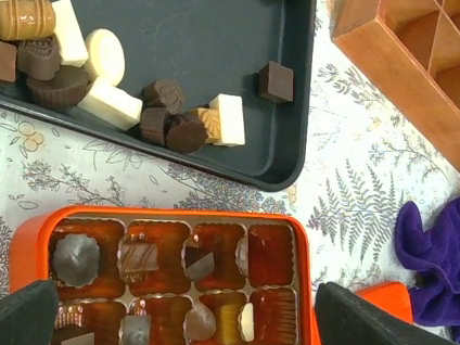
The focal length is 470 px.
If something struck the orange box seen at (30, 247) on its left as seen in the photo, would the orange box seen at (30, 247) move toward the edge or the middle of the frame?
the middle
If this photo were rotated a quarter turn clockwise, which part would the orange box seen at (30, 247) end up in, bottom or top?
top
